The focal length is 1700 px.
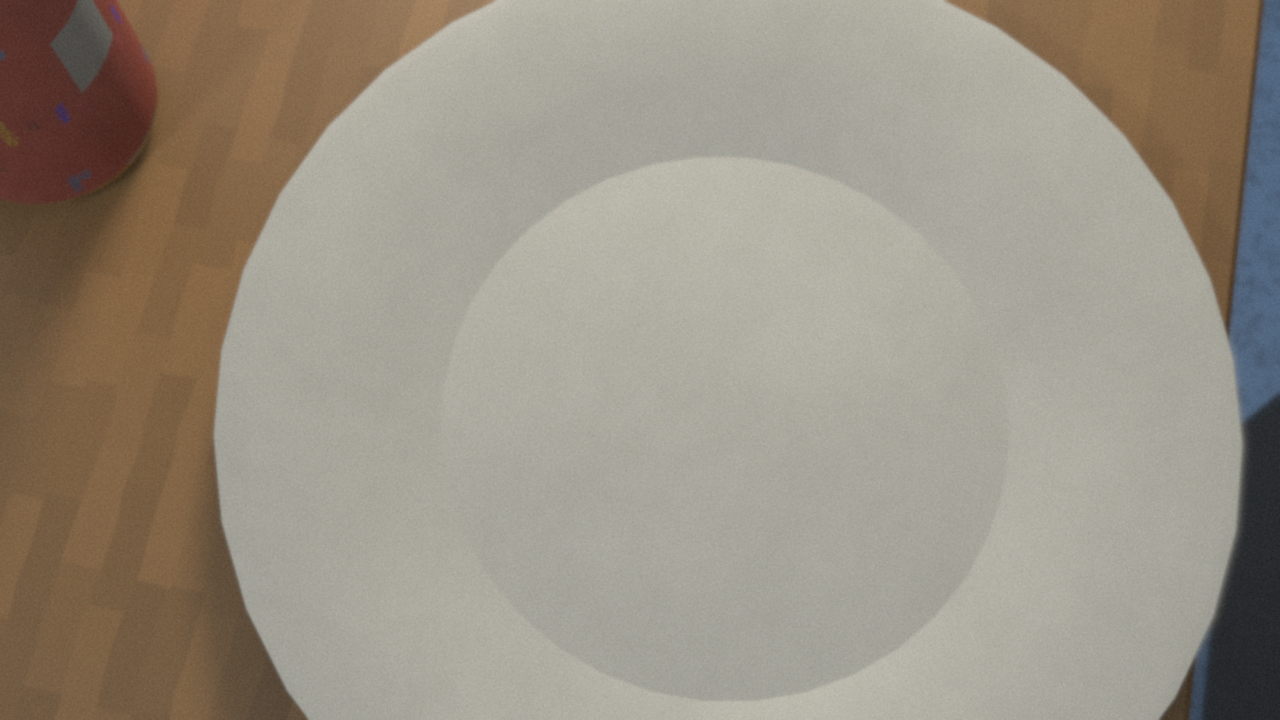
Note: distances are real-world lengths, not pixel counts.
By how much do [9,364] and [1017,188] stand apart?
9.40 inches

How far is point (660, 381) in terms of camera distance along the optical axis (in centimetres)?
39.0

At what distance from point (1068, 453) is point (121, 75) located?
0.23 m

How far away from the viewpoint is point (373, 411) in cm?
38.2

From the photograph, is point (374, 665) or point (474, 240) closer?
point (374, 665)

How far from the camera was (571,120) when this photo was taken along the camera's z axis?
405 millimetres

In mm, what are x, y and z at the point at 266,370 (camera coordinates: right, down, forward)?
(-83, 2, 378)

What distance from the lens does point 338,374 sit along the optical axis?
382 mm

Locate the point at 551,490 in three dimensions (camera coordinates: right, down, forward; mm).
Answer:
(-20, 29, 382)

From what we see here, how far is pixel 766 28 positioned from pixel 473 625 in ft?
0.52

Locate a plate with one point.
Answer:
[727,381]

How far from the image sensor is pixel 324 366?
0.38 m

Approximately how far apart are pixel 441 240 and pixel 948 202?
0.393 feet

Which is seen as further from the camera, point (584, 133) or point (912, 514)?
point (584, 133)

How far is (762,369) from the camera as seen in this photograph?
39.1 cm

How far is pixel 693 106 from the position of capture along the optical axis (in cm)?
40.8

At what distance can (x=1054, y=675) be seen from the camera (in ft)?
1.18

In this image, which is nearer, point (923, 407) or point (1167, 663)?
point (1167, 663)
